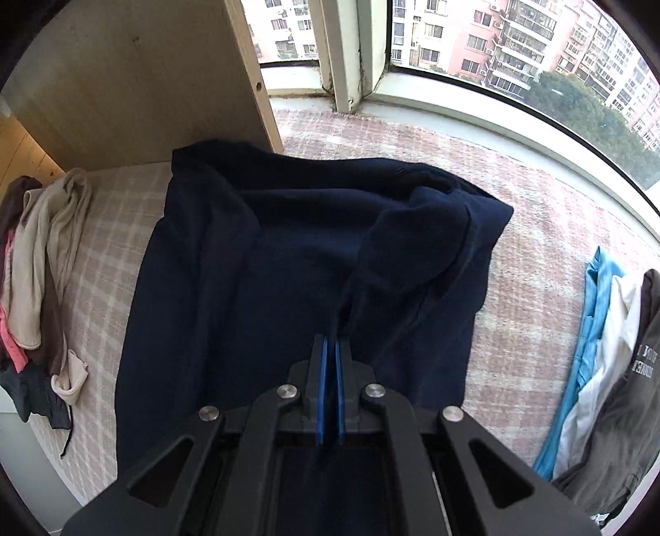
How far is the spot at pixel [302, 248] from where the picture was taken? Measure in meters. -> 0.173
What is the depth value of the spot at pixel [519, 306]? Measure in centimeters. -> 15.6
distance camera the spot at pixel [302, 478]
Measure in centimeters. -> 12.9
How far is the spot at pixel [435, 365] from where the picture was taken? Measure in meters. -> 0.151
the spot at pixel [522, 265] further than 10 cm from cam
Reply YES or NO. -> YES.
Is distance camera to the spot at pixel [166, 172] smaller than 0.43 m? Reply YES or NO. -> YES.
